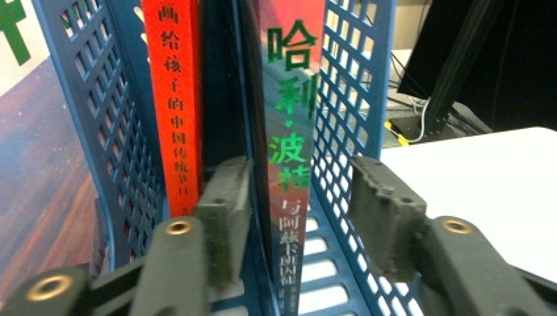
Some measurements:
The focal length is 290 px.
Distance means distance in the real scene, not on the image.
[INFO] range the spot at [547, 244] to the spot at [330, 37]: 29 cm
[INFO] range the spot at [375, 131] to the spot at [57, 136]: 17 cm
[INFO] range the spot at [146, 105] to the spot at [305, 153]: 22 cm
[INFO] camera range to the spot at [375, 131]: 18 cm
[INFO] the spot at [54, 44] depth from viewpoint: 12 cm
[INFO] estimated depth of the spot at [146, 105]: 26 cm
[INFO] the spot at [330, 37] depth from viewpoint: 22 cm
